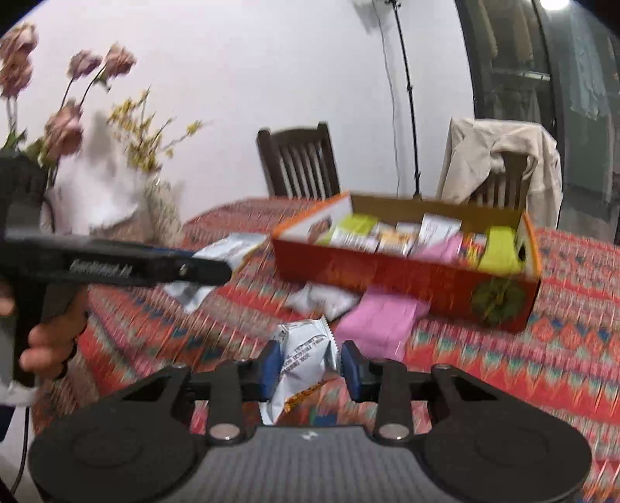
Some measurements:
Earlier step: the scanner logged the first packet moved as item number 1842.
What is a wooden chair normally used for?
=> Sitting on
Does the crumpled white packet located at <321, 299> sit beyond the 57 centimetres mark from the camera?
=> no
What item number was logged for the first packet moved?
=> 1842
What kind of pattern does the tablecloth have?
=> It has a colourful pattern of woven-looking bands on a mostly red background.
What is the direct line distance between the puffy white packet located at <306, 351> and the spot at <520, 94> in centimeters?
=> 254.3 centimetres
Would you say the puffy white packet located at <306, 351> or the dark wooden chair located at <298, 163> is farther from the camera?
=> the dark wooden chair
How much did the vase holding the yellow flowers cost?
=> Can't tell from the photo
